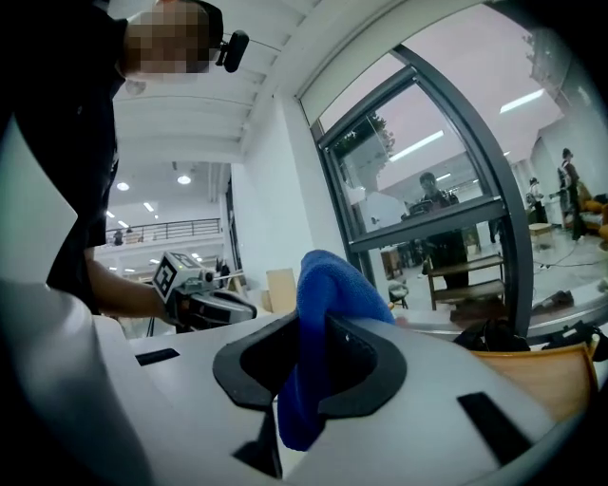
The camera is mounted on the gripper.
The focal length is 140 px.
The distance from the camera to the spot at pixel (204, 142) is 148 cm.
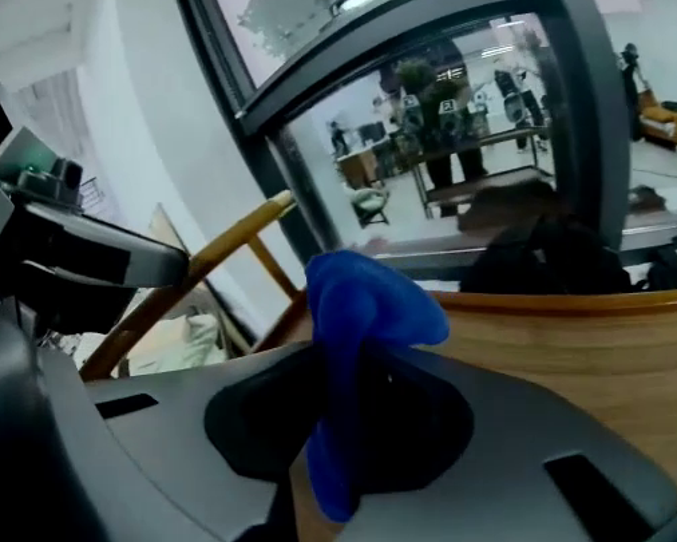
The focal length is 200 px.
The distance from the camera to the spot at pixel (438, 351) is 15 cm.
